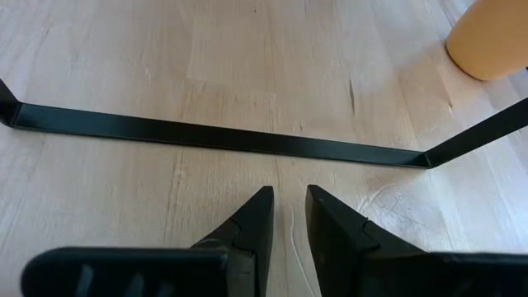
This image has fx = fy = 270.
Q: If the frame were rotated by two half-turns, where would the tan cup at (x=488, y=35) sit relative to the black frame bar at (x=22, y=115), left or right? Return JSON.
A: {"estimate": "right"}
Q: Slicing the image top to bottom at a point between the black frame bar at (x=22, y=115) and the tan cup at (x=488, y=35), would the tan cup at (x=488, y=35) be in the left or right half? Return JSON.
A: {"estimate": "right"}
